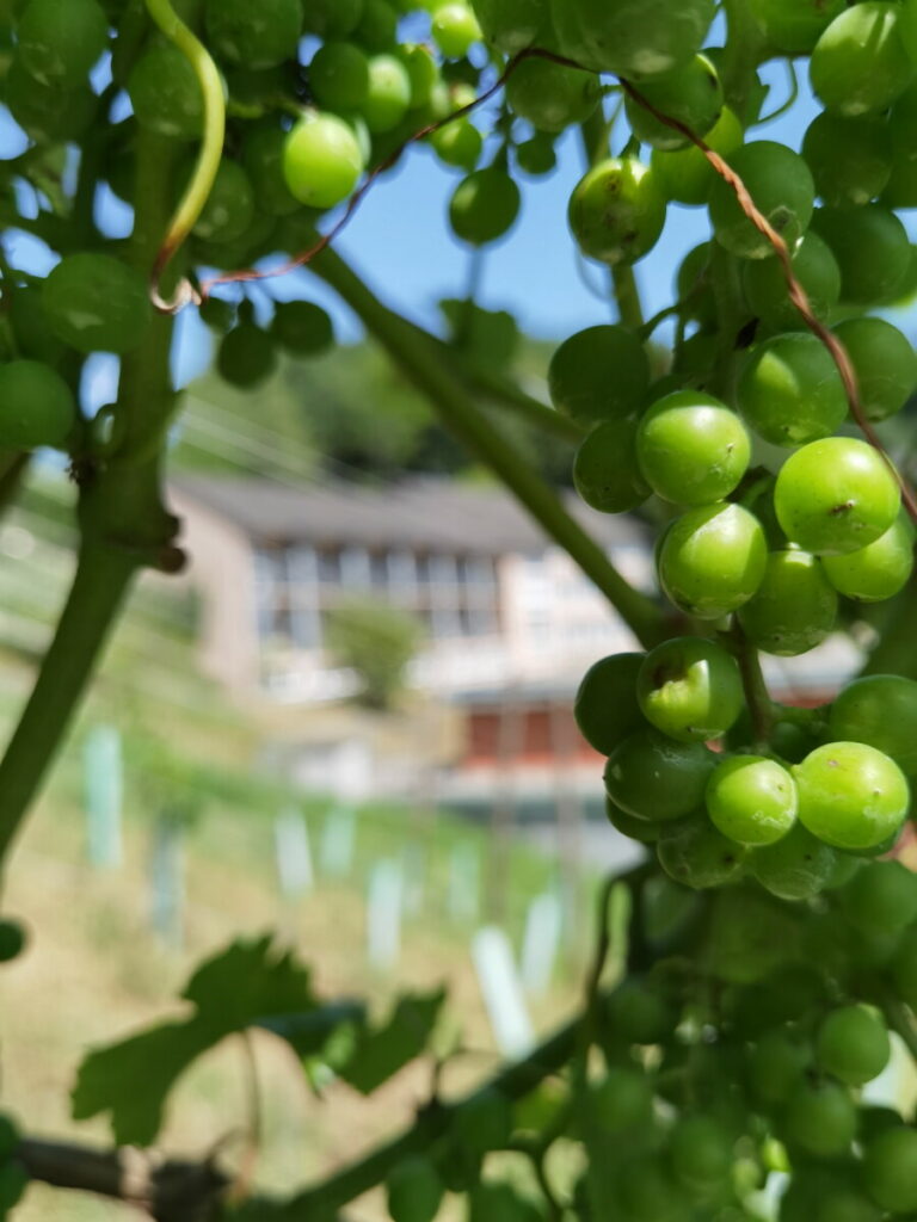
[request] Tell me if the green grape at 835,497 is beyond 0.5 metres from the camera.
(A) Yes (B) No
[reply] (B) No
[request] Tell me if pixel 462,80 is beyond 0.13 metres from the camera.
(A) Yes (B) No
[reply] (A) Yes
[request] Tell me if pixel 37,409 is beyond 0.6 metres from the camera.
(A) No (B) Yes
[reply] (A) No
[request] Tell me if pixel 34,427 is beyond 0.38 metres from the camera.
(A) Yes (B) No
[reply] (B) No
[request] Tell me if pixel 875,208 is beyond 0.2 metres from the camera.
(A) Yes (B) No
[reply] (A) Yes
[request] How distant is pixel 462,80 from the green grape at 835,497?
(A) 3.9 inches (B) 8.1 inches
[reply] (A) 3.9 inches
